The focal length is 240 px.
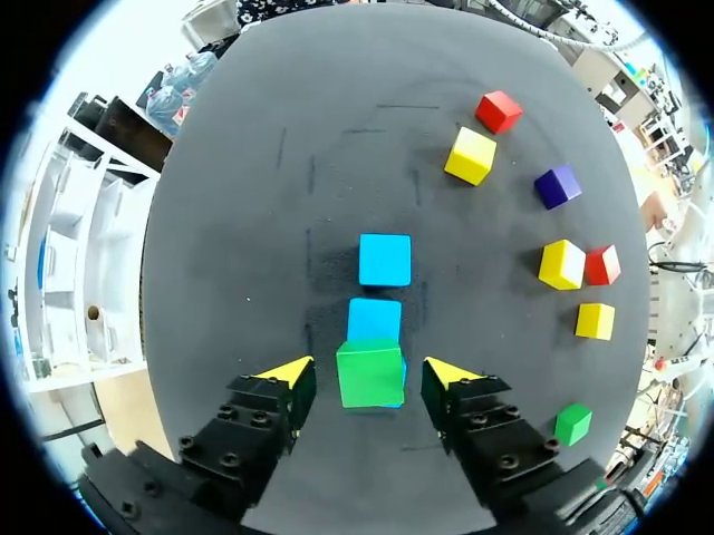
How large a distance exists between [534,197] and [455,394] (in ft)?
0.62

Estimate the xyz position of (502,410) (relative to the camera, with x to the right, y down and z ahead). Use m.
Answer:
(0.046, 0.047, 0.060)

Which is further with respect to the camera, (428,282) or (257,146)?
(257,146)

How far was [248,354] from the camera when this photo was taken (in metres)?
0.16

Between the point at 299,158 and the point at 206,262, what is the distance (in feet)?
0.40

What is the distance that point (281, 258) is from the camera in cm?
17.1

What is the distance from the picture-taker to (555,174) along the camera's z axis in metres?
0.14

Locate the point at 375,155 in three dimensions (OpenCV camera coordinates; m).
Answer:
(0.006, -0.096, 0.177)

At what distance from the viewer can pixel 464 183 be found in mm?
170

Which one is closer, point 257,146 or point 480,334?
point 480,334

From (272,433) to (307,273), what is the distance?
4.93 inches

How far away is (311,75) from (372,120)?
11.4cm

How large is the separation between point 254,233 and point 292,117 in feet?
0.40

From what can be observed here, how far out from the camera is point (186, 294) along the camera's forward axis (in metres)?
0.17

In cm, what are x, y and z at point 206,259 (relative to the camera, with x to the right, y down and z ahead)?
(-14.4, -1.2, 17.4)

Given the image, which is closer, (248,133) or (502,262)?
(502,262)

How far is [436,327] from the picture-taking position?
16.0 centimetres

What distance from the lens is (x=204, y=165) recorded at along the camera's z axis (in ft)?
0.61

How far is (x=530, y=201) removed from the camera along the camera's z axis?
16.6cm

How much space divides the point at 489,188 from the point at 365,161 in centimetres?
10.6

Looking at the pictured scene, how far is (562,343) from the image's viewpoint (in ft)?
0.50
